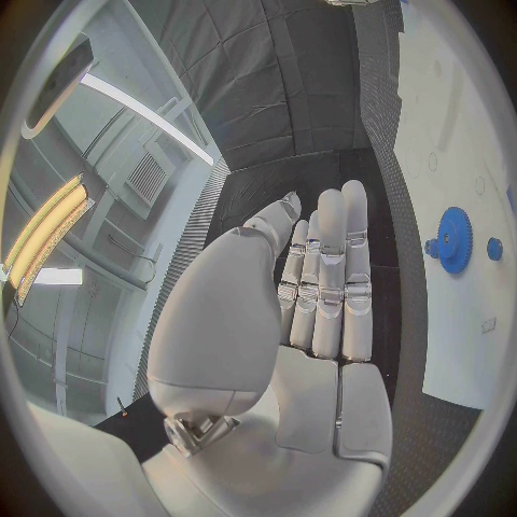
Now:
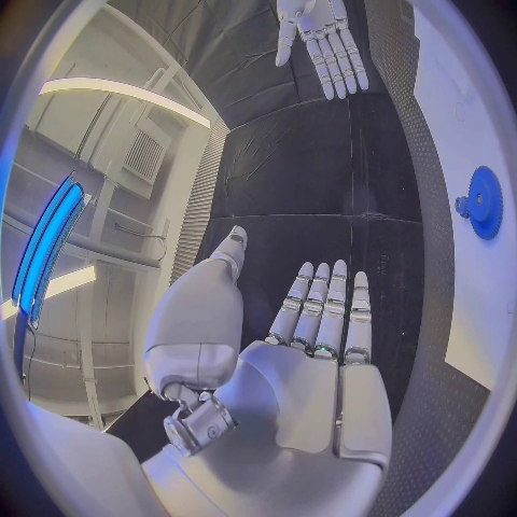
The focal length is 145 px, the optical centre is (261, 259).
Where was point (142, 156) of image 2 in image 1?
[145, 177]
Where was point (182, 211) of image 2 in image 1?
[176, 240]
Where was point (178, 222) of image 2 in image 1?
[170, 249]
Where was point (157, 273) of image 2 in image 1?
[143, 295]
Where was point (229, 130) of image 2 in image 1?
[230, 172]
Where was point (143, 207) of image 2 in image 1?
[139, 226]
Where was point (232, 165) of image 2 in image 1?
[228, 205]
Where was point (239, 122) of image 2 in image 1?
[240, 165]
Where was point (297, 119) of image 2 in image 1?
[292, 169]
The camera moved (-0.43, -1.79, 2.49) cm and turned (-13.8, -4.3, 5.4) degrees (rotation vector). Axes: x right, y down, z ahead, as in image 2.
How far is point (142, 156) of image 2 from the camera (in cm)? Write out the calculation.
Same point in image 1: (145, 177)
Lens distortion: too large to triangulate
Estimated depth ~ 129.2 cm
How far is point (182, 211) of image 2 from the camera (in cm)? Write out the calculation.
Same point in image 1: (176, 240)
Lens distortion: too large to triangulate
Estimated depth ~ 132.3 cm
